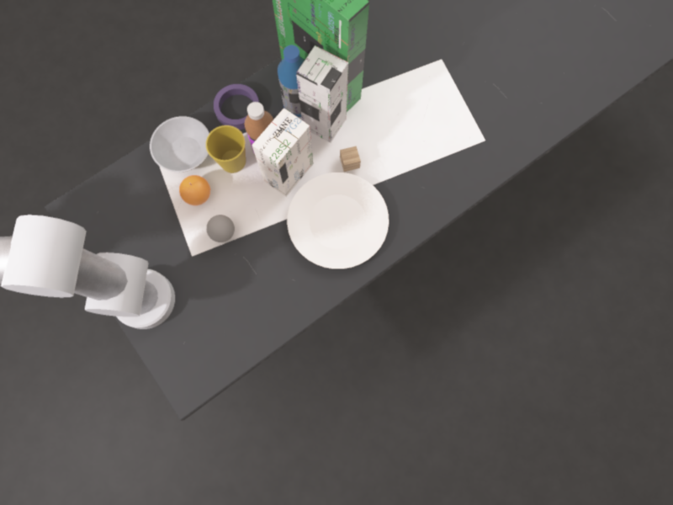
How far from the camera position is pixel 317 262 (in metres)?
1.090

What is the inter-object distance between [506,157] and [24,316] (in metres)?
1.540

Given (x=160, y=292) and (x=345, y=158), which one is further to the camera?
(x=345, y=158)

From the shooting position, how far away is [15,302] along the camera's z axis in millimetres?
1741

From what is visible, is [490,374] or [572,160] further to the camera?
[572,160]

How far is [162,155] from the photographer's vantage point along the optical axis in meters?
1.153

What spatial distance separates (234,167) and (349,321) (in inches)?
30.39

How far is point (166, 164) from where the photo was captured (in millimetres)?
1142

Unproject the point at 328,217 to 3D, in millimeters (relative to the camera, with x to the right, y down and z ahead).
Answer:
(-17, -73, 1128)

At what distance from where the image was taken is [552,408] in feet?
5.446

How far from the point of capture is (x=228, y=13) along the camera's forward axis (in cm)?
202.5

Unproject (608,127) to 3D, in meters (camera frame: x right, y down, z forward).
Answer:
(0.966, -0.443, 1.907)

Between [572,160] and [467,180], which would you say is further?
[572,160]

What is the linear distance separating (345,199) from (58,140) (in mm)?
1277

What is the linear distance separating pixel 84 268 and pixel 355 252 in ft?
1.687

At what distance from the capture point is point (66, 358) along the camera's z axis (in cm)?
169.6

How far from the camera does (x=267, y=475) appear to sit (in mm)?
1608
